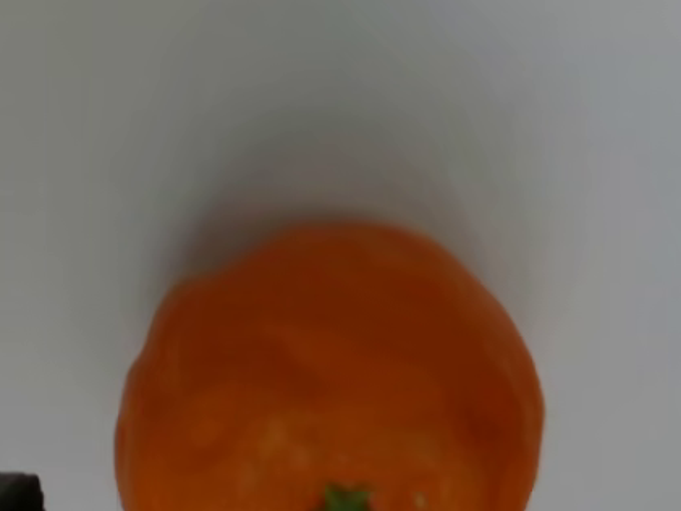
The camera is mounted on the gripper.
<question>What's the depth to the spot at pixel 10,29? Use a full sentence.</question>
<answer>The depth of the spot at pixel 10,29 is 17.4 centimetres.</answer>
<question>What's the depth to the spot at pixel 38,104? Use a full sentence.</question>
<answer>The depth of the spot at pixel 38,104 is 17.9 centimetres.</answer>
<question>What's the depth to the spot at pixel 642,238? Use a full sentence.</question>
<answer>The depth of the spot at pixel 642,238 is 19.3 centimetres.</answer>
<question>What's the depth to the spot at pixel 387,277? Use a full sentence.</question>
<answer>The depth of the spot at pixel 387,277 is 17.6 centimetres.</answer>
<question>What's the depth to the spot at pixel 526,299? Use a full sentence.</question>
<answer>The depth of the spot at pixel 526,299 is 19.6 centimetres.</answer>
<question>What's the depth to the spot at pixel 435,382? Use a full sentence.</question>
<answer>The depth of the spot at pixel 435,382 is 16.6 centimetres.</answer>
